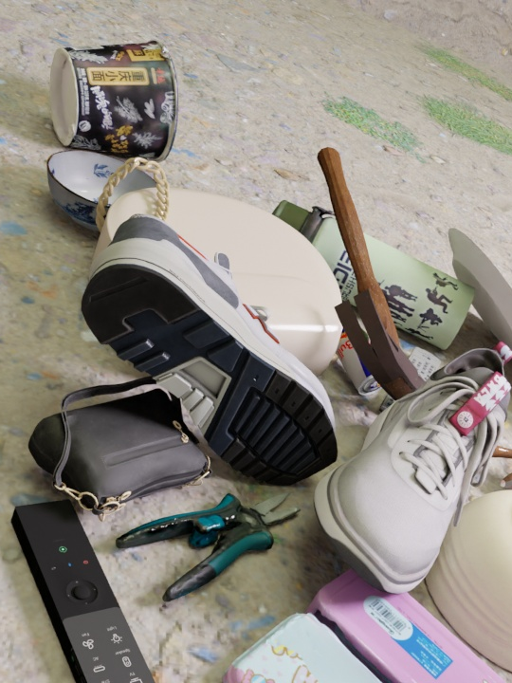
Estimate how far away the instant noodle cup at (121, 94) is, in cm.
97.7
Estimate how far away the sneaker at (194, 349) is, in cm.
61.8
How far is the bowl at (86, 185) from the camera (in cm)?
85.4
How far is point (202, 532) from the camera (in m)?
0.561
